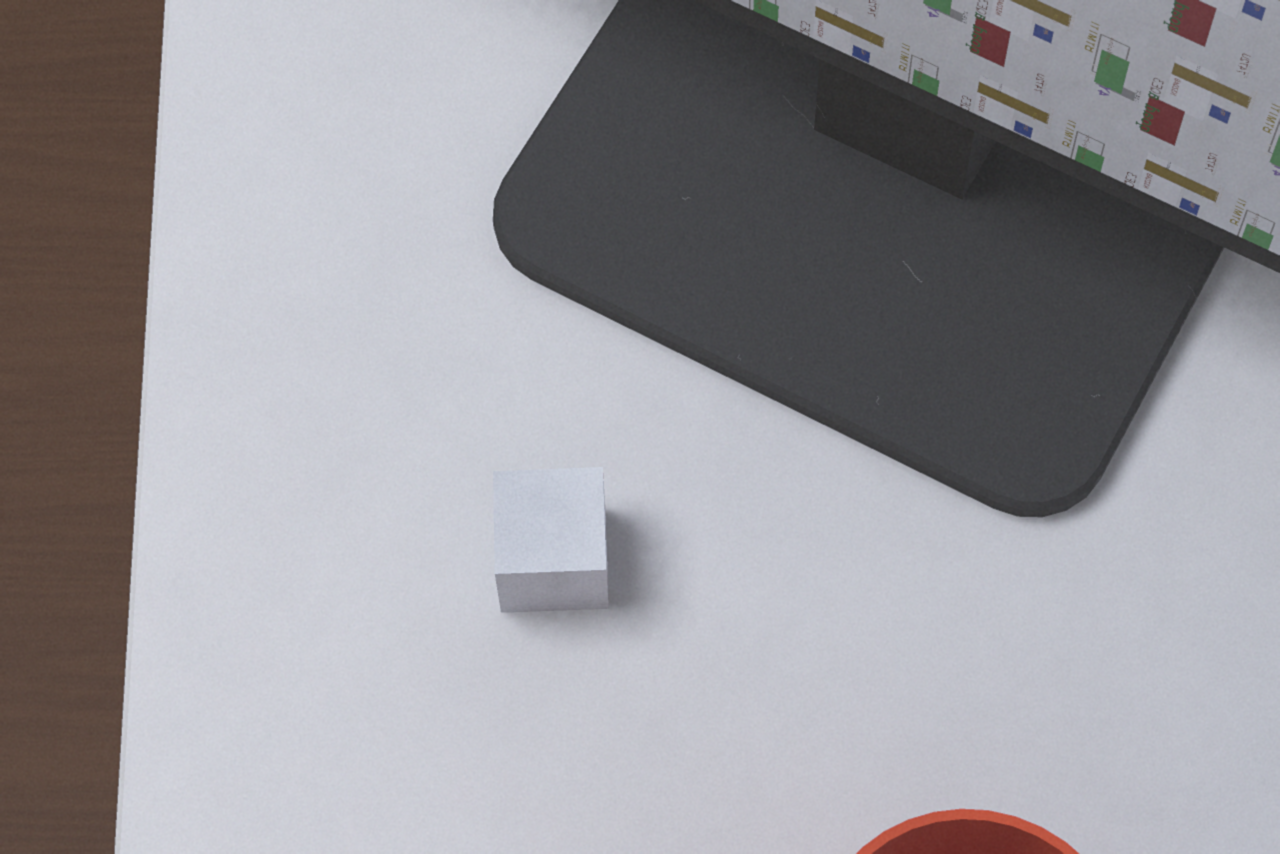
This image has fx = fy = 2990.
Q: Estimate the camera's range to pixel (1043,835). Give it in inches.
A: 32.6
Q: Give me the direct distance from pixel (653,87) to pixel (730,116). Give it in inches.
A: 1.1
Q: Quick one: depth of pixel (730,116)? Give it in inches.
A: 39.3
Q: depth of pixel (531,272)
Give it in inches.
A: 38.5
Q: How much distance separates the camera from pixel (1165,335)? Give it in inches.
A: 37.9
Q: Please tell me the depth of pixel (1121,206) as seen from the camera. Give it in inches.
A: 38.7
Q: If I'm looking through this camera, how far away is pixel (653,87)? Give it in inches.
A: 39.5
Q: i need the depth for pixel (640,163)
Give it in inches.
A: 39.0
